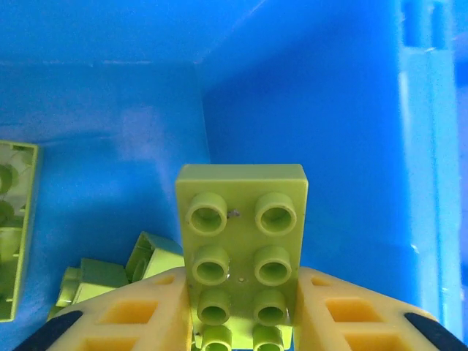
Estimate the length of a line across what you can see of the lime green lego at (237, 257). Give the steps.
True span ≈ 3.1 cm
Edge pixels: (184, 257), (299, 257)
Span in pixels = 299 - 184 = 115 px
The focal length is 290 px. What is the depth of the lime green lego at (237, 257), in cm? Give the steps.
Distance from the camera = focal length · true span / span in pixels = 290 · 3.1 / 115 = 7.8 cm
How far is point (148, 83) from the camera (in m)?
0.139
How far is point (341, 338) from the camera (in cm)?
5.4
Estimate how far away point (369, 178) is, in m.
0.084
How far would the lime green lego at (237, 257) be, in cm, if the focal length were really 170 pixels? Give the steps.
Distance from the camera = focal length · true span / span in pixels = 170 · 3.1 / 115 = 4.6 cm
